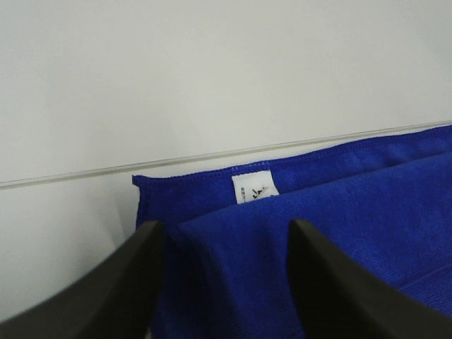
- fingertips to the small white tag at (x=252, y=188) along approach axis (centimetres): 8.1
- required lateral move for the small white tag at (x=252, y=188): right
